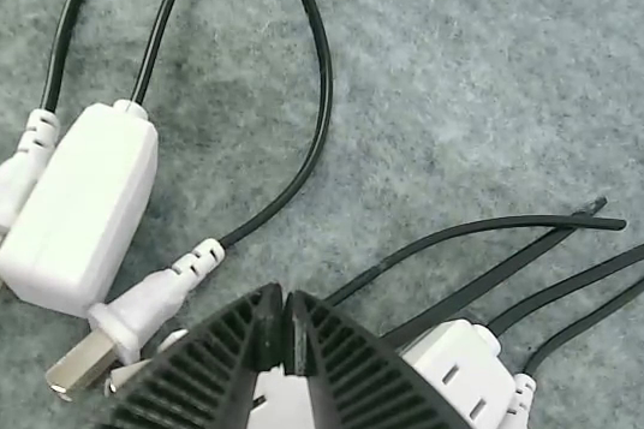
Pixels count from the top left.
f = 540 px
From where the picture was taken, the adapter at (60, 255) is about 12.2 centimetres away.
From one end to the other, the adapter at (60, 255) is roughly 5.6 centimetres.
